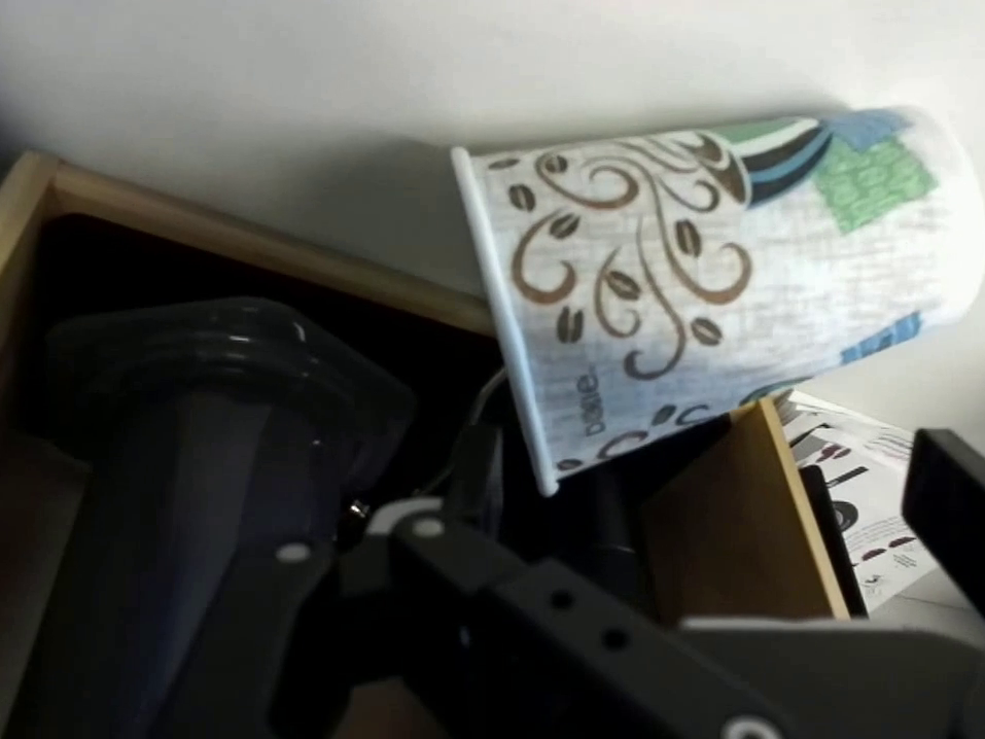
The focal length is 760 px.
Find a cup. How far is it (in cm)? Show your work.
Position in the image: (717, 276)
Edge pixels: (495, 322), (981, 195)
Size in pixels = √((981 - 495)² + (322 - 195)²) = 502 px
Actual size ≈ 11.5 cm
Depth = focal length × actual size / size in pixels = 760 × 11.5 / 502 = 17.4 cm
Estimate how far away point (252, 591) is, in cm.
9.8
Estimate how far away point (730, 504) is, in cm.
29.3
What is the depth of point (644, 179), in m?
0.166
